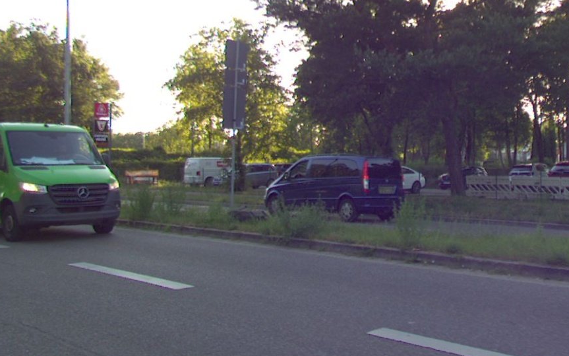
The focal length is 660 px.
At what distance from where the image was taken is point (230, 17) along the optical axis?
3647cm

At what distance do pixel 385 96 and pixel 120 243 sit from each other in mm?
14486

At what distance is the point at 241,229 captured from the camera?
1298 cm

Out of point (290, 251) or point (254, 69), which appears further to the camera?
point (254, 69)

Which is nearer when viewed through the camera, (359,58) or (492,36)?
(492,36)

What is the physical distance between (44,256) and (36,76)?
153 ft

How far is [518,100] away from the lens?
800 inches

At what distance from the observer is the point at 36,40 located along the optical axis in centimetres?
5643

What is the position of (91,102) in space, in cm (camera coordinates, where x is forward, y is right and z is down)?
(5729, -1555, -606)

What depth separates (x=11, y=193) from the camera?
46.8 ft

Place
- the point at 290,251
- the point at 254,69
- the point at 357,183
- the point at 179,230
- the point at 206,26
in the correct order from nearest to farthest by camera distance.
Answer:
the point at 290,251 → the point at 179,230 → the point at 357,183 → the point at 254,69 → the point at 206,26

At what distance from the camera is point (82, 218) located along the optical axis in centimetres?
1471

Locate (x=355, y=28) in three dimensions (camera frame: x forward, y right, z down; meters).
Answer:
(21.10, 2.33, -4.71)

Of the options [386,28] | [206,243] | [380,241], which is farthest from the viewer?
[386,28]

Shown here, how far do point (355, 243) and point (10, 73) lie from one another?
53.0 m

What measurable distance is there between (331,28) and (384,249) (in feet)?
40.5

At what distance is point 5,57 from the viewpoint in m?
56.7

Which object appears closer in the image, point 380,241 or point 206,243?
point 380,241

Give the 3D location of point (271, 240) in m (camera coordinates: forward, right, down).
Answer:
(11.90, -0.18, 1.06)

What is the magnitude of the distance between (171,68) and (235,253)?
176 ft

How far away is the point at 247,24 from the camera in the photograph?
38.1m

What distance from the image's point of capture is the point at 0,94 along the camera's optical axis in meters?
58.3

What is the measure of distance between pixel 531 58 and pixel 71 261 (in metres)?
15.4
